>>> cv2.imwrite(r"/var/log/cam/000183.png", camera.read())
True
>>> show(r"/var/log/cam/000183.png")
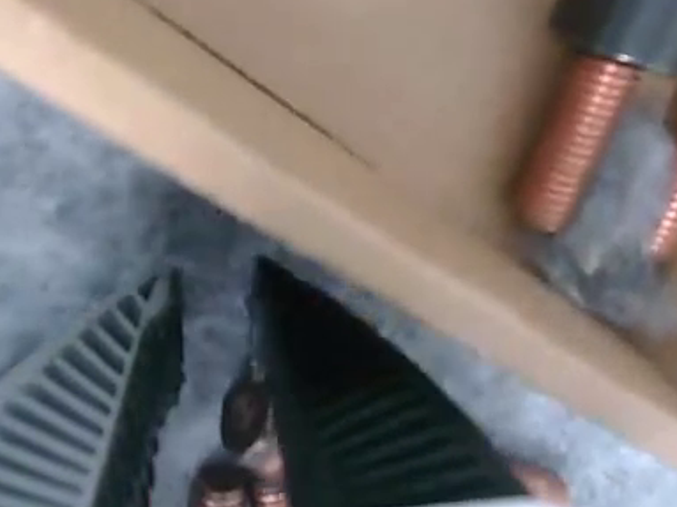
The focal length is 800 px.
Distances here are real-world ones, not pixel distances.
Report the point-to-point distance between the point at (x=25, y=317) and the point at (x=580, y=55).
Roughly 0.087 metres.
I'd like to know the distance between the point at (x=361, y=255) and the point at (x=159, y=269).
~0.044 metres
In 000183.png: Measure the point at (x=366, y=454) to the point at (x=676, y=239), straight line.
About 0.065 metres, straight-line.
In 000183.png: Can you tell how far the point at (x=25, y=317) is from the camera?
I'd say 0.113 metres.
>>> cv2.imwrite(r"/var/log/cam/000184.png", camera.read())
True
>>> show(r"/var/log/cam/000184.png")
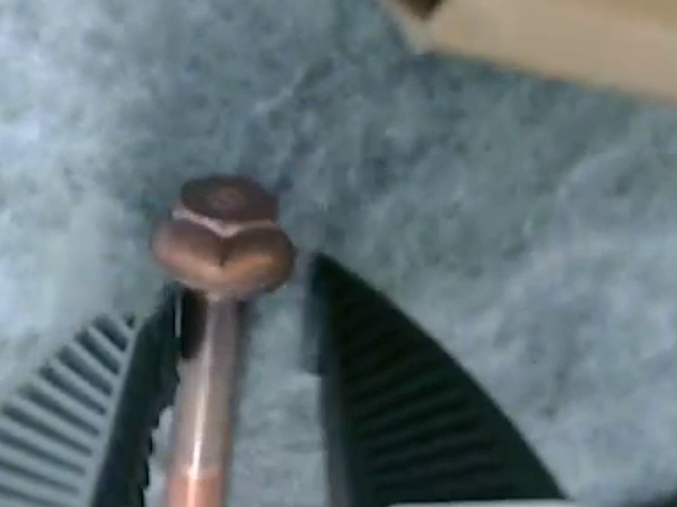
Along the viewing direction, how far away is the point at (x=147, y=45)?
Roughly 0.106 metres from the viewpoint.
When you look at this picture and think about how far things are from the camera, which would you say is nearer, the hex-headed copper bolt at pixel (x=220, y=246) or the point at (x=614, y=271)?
The hex-headed copper bolt at pixel (x=220, y=246) is the nearer one.
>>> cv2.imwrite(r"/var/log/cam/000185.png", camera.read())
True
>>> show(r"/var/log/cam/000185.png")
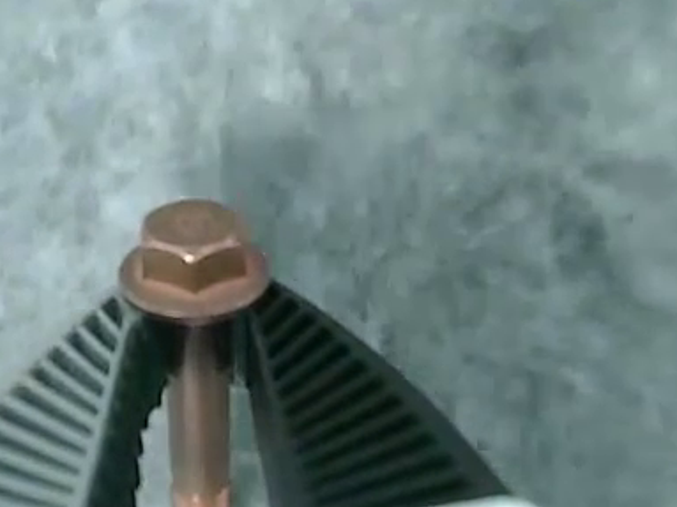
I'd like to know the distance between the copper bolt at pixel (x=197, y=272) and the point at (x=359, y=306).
Around 0.042 metres.
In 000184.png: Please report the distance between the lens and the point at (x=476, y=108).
The camera is 0.113 metres from the point at (x=476, y=108).
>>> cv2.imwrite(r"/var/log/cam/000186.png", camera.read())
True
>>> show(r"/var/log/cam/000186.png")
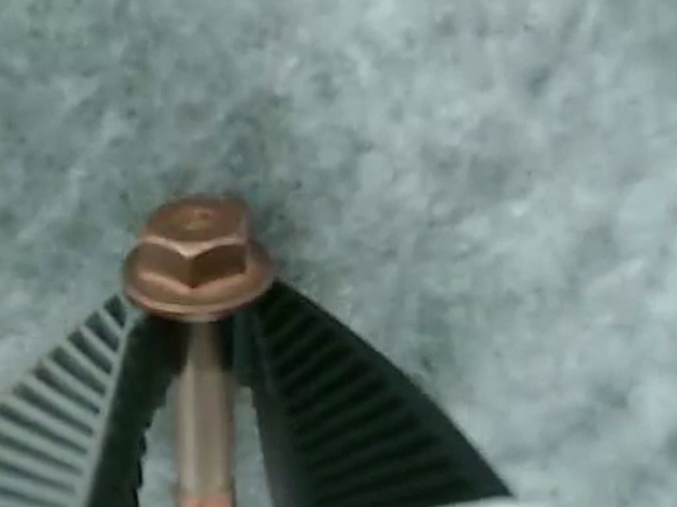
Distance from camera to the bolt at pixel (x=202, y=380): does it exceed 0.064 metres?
yes
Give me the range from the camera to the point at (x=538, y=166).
Depth: 0.114 metres.
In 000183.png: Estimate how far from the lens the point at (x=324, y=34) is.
Roughly 0.109 metres from the viewpoint.
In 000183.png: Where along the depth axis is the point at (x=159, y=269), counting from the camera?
0.115 metres from the camera.
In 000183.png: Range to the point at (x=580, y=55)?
Roughly 0.113 metres.
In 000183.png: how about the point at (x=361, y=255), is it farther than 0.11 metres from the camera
no
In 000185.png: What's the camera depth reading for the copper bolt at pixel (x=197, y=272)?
Approximately 0.114 metres.
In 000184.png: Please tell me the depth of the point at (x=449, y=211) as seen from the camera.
Around 0.121 metres.
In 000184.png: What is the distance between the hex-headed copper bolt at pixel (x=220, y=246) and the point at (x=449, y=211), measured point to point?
It's about 0.036 metres.
